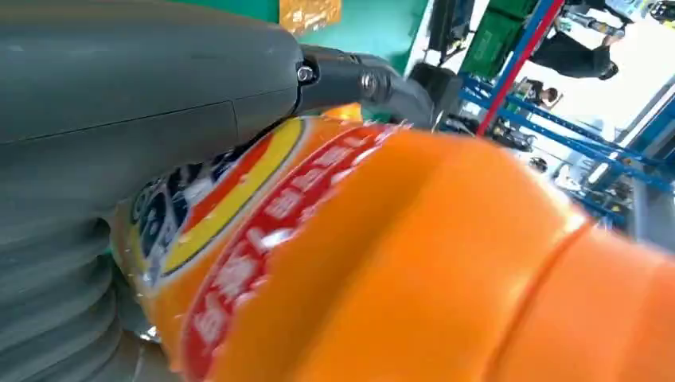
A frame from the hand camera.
Judge whether the point at (342, 44) lies more than 100 cm away from the camera.

No

